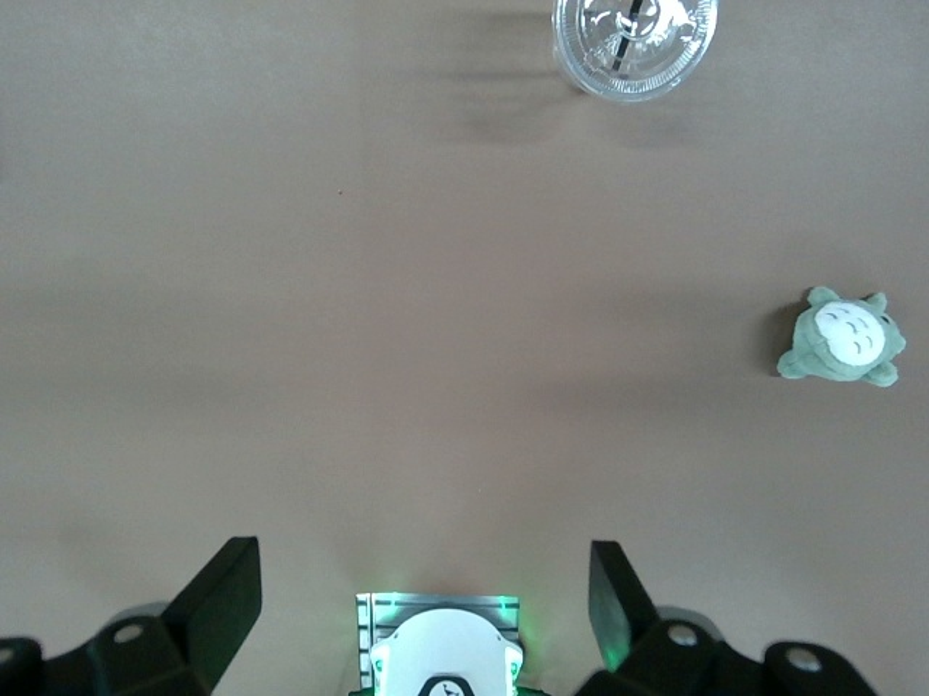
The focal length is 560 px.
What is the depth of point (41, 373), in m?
0.569
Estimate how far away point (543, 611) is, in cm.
68.6
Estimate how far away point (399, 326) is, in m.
0.556
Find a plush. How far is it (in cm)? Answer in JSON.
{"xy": [846, 340], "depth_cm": 50.7}
